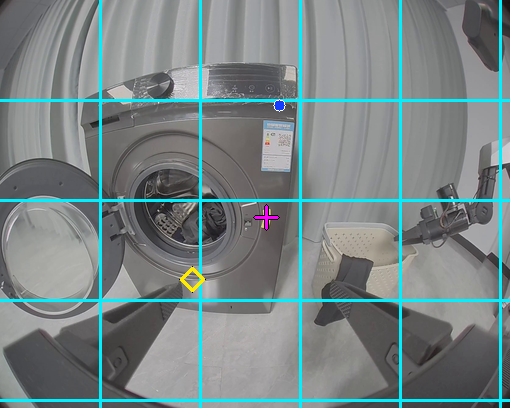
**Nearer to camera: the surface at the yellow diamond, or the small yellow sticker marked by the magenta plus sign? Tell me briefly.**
Pretty sure it's the small yellow sticker marked by the magenta plus sign.

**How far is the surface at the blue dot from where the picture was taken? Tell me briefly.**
Roughly 29.3 cm from the viewpoint.

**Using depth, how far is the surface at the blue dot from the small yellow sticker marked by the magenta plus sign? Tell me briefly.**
Roughly 26.3 cm.

